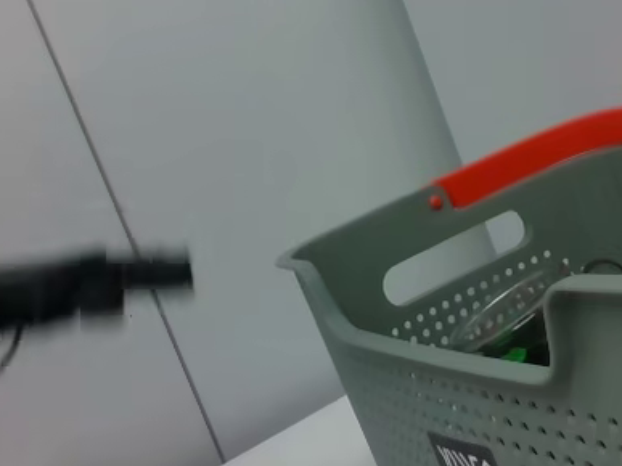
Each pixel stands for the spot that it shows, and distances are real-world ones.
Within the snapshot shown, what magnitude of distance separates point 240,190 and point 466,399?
536 millimetres

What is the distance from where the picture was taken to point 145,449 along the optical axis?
873 millimetres

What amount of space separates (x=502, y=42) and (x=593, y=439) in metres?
0.51

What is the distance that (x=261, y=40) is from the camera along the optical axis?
90.9 cm

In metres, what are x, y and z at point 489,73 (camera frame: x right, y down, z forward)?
(0.152, -0.136, 0.819)

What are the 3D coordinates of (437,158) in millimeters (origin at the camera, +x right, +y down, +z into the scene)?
(129, -76, 983)

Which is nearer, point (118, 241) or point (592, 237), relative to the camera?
point (592, 237)

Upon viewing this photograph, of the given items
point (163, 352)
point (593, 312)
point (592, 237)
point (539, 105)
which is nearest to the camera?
point (593, 312)

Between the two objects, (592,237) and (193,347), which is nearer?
(592,237)

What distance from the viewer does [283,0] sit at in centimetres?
91.7

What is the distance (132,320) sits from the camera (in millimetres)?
869

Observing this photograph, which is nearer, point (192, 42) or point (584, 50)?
point (584, 50)

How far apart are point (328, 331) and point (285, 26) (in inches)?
18.86

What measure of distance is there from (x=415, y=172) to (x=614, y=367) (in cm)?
68.0

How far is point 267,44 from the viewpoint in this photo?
91.2 cm

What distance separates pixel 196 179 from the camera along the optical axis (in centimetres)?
88.9

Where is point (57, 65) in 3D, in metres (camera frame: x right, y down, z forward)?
(-0.217, -0.144, 0.839)

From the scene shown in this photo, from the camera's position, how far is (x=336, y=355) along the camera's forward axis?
520 millimetres

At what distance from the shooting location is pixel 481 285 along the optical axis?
2.077ft

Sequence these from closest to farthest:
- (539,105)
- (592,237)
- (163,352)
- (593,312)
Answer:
1. (593,312)
2. (592,237)
3. (539,105)
4. (163,352)

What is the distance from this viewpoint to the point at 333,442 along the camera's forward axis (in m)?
0.80

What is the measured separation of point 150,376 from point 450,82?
1.250 feet

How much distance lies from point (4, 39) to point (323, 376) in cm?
41.9
